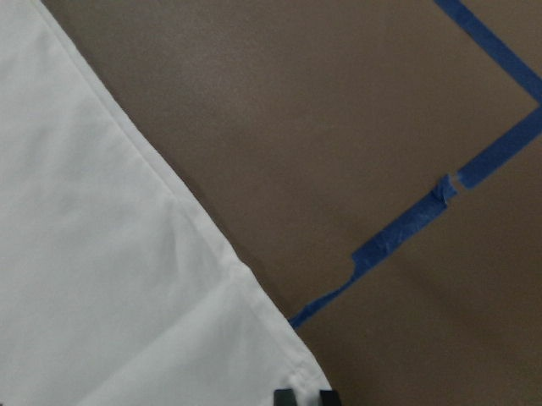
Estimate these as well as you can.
Looking at the surface at (324, 55) and the surface at (229, 316), what sits nearer the lens is the surface at (229, 316).
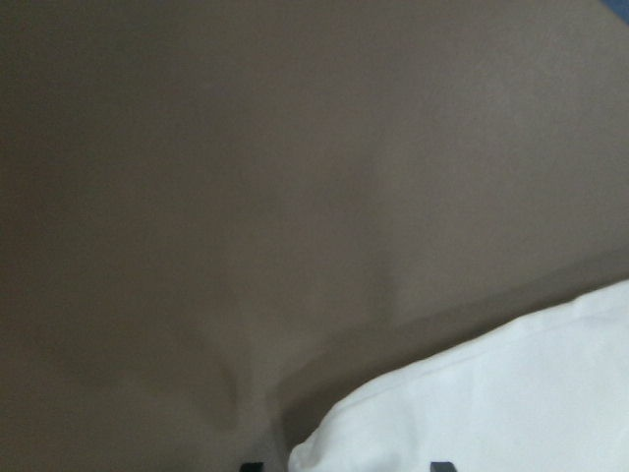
Looking at the surface at (33, 20) and the surface at (496, 295), what sits nearer the lens is the surface at (33, 20).
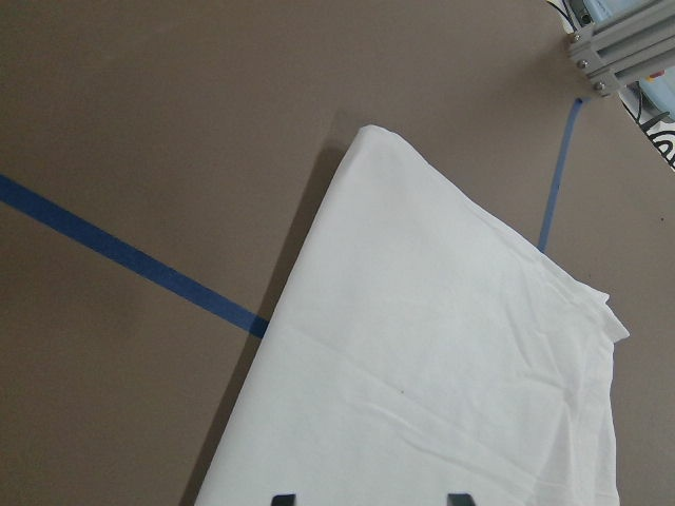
Looking at the surface at (262, 294) and the surface at (66, 241), what sits nearer the lens is the surface at (66, 241).
